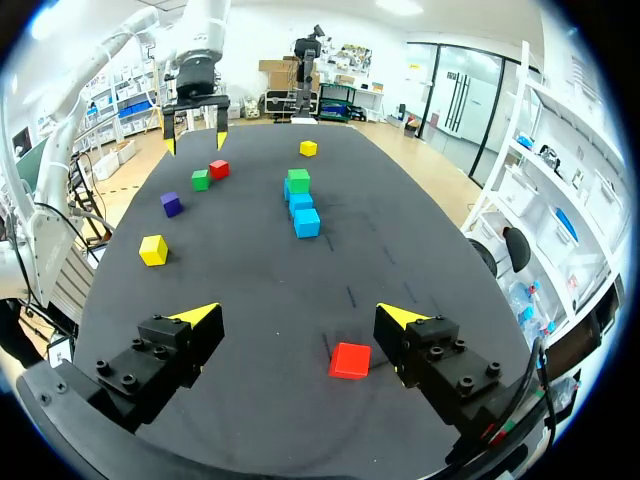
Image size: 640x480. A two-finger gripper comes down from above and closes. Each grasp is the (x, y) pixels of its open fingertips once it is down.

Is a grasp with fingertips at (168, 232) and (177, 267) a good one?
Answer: No

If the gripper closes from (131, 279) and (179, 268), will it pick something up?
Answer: No

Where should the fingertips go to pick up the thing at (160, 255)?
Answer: [[140, 258], [173, 251]]

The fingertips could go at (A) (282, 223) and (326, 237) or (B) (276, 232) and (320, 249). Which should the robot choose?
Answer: A

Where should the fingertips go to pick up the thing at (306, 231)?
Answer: [[287, 229], [322, 226]]

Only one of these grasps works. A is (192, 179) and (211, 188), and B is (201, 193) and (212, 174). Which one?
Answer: A

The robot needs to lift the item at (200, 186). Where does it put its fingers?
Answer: [[190, 180], [210, 190]]

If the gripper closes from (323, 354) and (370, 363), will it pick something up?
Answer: Yes

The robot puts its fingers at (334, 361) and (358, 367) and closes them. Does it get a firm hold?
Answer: No

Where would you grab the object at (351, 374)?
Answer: [[320, 360], [371, 366]]

